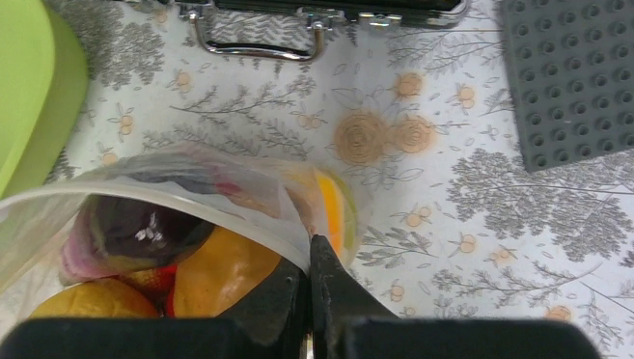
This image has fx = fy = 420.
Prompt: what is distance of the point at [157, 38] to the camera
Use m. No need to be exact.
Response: ~0.34 m

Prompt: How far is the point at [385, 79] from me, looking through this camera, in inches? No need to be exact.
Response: ~13 in

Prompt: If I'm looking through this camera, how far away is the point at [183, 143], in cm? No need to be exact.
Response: ~35 cm

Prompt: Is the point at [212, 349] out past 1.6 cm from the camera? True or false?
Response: True

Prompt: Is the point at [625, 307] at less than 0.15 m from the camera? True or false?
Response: False

